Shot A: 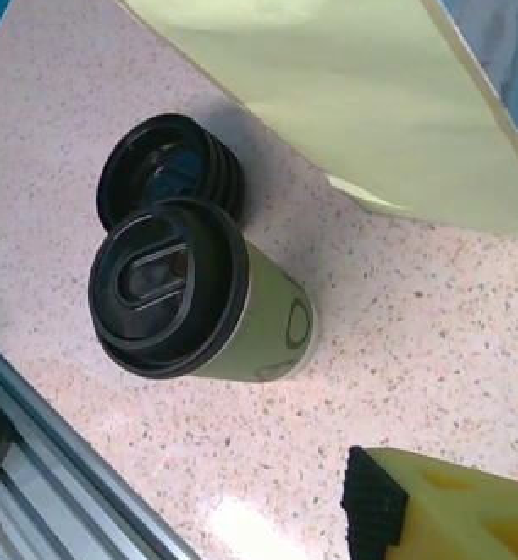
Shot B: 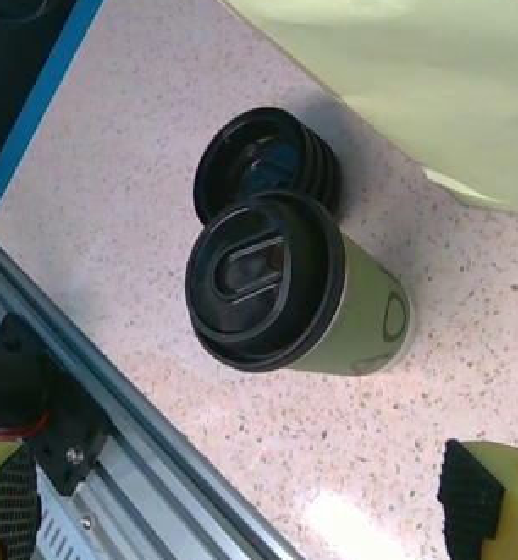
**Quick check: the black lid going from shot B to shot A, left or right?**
Left

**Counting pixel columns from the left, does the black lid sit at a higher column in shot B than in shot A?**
Yes

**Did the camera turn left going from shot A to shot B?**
Yes

